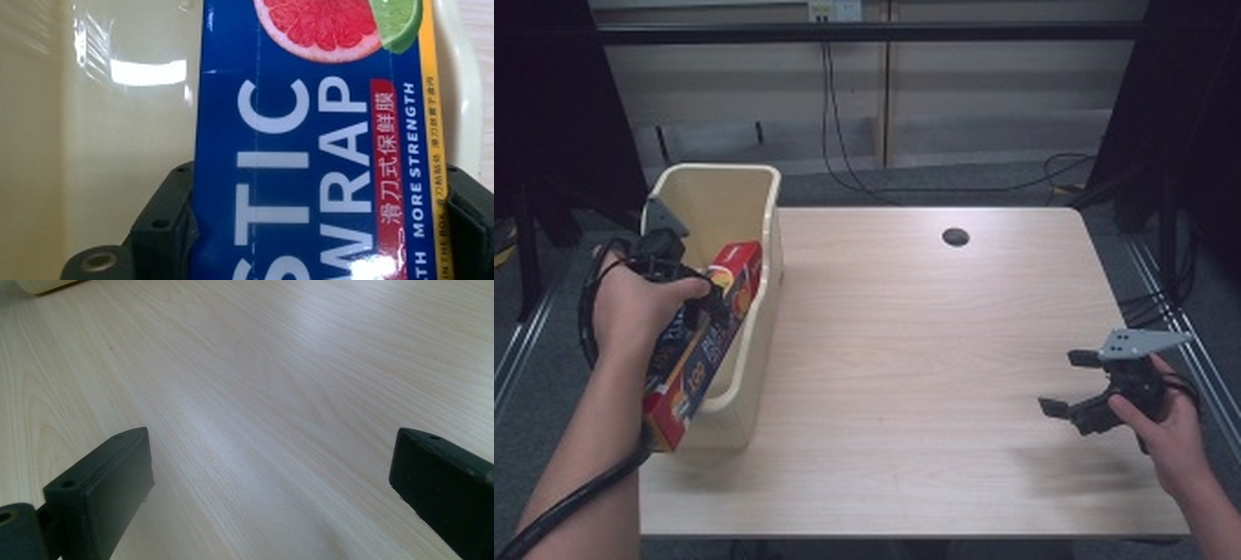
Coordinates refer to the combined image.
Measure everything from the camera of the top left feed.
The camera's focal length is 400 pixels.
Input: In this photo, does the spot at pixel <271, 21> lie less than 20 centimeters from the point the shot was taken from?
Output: Yes
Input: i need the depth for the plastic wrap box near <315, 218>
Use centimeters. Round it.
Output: 8 centimeters
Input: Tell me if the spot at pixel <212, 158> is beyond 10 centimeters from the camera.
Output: No
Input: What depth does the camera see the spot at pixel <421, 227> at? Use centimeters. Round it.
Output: 8 centimeters
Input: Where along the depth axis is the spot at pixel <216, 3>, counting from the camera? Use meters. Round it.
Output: 0.09 meters
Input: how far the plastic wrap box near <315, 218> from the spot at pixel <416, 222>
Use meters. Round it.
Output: 0.02 meters
